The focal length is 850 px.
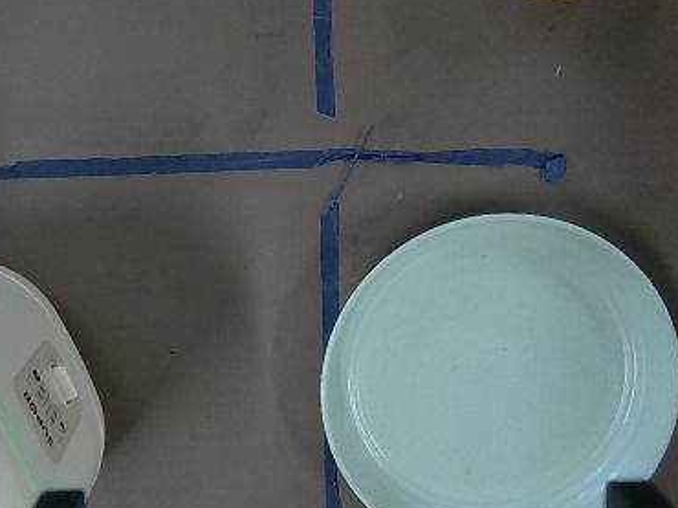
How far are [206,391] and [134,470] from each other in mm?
64

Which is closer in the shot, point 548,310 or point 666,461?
point 548,310

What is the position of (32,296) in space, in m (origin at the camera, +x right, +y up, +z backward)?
(-0.158, -0.022, -0.431)

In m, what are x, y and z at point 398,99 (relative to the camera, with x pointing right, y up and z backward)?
(0.032, 0.084, -0.463)

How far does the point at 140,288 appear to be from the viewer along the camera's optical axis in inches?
18.69

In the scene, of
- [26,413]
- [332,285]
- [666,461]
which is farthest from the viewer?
[666,461]

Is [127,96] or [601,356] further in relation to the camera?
[601,356]

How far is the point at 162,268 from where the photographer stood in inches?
18.64

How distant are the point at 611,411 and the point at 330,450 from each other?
0.522 ft

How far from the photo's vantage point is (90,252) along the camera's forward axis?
469 mm

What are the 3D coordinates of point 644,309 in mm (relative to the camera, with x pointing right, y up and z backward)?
(165, -29, -480)

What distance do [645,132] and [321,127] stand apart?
0.177 metres

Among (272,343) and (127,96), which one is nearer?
(127,96)

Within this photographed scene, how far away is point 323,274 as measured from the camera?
481 millimetres

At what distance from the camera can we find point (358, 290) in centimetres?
46.1

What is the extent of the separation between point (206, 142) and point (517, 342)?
0.673 ft

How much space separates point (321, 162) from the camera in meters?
0.467

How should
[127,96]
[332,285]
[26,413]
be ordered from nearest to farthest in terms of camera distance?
[26,413]
[127,96]
[332,285]

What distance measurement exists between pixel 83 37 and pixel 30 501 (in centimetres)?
24.3

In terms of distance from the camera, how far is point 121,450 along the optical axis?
1.622 feet

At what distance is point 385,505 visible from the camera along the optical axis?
0.488 m

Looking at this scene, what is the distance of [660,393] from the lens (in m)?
0.490

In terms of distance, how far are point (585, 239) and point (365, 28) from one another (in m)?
0.163
